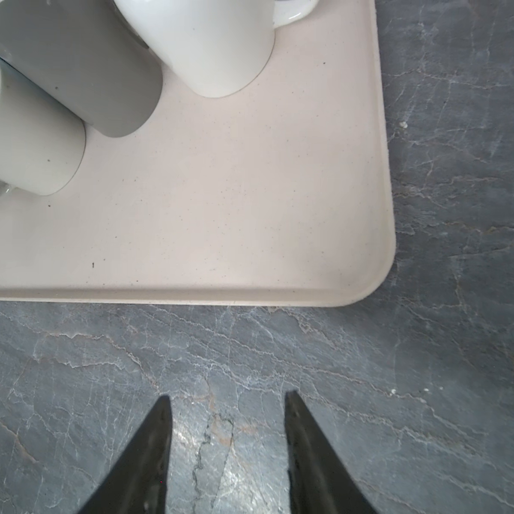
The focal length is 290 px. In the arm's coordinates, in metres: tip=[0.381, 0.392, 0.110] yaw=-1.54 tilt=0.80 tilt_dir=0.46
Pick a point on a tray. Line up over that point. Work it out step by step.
Tray: pixel (233, 206)
Going straight down, the gripper lands at: (283, 371)
Offset right in the picture ≈ -0.030 m
Offset up in the picture ≈ 0.102 m
Picture right, in the arm's axes = (cos(yaw), sin(yaw)) = (cos(-1.54), sin(-1.54)) = (0.031, -1.000)
Picture up, in the arm's axes = (-sin(yaw), cos(yaw)) = (1.000, 0.031)
Move = offset right * picture right + offset up * picture up = -0.030 * (0.031, -1.000) + 0.102 * (1.000, 0.031) = (0.101, 0.033) m
Goal = tip + move = (0.381, 0.392) + (0.101, 0.033) = (0.482, 0.425) m
Length of the move = sqrt(0.101^2 + 0.033^2) = 0.106 m
Already lined up (within 0.02 m)? 0.106 >= 0.02, so no
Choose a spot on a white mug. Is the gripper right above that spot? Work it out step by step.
White mug: pixel (210, 38)
Going straight down, the gripper lands at: (283, 371)
Offset right in the picture ≈ -0.022 m
Offset up in the picture ≈ 0.183 m
Picture right, in the arm's axes = (cos(yaw), sin(yaw)) = (cos(-1.54), sin(-1.54)) = (0.031, -1.000)
Picture up, in the arm's axes = (-sin(yaw), cos(yaw)) = (1.000, 0.031)
Move = offset right * picture right + offset up * picture up = -0.022 * (0.031, -1.000) + 0.183 * (1.000, 0.031) = (0.182, 0.028) m
Goal = tip + move = (0.381, 0.392) + (0.182, 0.028) = (0.563, 0.420) m
Length of the move = sqrt(0.182^2 + 0.028^2) = 0.184 m
Lined up (within 0.02 m)? 0.184 >= 0.02, so no
